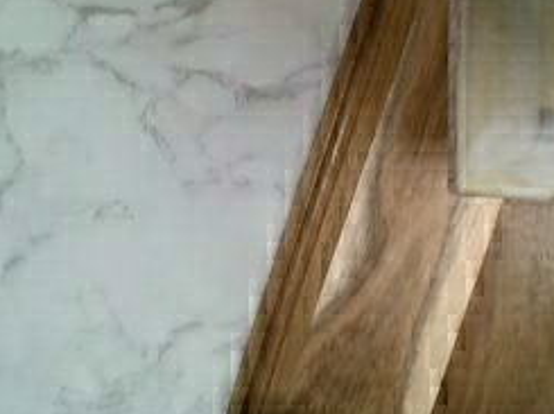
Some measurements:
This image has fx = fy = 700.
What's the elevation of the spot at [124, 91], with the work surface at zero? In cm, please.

About 0.0 centimeters

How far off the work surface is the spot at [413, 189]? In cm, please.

About 1.5 centimeters

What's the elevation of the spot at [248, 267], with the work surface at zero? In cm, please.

About 0.0 centimeters

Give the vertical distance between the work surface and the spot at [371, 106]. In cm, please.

About 1.5 centimeters

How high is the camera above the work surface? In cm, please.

About 32.8 centimeters

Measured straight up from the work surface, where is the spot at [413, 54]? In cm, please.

About 1.6 centimeters

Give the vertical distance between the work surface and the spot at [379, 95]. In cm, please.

About 1.5 centimeters

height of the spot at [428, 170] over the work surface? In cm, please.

About 1.5 centimeters

